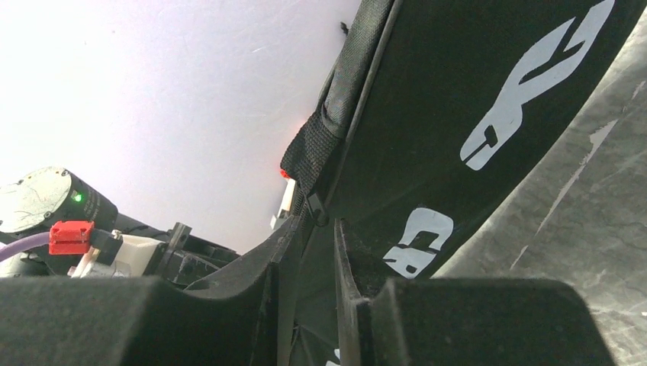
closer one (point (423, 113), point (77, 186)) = point (423, 113)
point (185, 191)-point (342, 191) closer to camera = point (342, 191)
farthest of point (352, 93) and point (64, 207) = point (64, 207)
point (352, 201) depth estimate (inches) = 6.7
